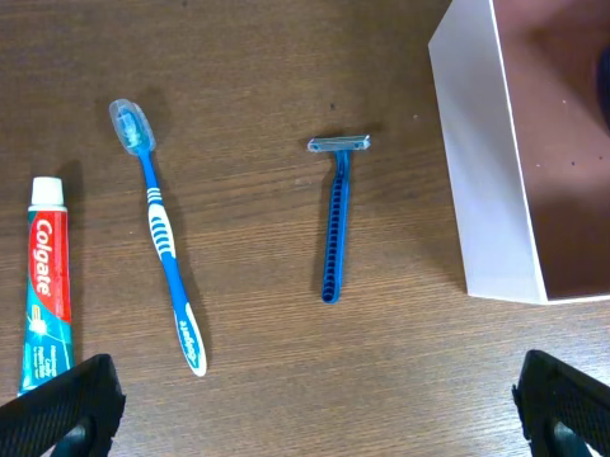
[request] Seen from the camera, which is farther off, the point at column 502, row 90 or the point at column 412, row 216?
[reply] The point at column 412, row 216.
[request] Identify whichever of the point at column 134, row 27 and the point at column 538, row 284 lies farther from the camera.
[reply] The point at column 134, row 27.
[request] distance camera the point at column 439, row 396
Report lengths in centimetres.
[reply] 27.6 centimetres.
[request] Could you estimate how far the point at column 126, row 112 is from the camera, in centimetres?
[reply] 27.4 centimetres.
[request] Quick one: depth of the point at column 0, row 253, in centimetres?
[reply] 28.6 centimetres.
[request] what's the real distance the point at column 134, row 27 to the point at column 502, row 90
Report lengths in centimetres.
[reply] 26.0 centimetres.
